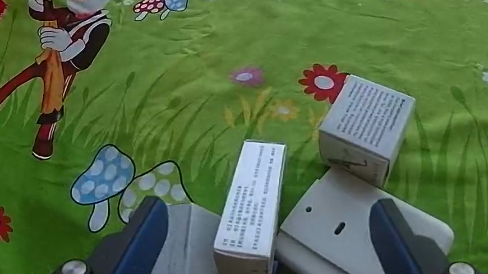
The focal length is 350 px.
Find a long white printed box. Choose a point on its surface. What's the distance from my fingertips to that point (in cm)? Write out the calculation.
Where the fingertips would meet: at (272, 203), depth: about 12.9 cm
Long white printed box: at (243, 244), depth: about 13.2 cm
Forward = object depth - fingertip depth = 13.2 - 12.9 = 0.3 cm
Right of the fingertips: about -1.2 cm
Down from the fingertips: about 1.9 cm
Straight-line distance = sqrt(forward^2 + right^2 + down^2) = sqrt(0.3^2 + (-1.2)^2 + 1.9^2) = 2.3 cm
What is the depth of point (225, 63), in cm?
25.9
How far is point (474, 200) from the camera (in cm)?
17.3
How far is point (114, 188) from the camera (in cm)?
21.8
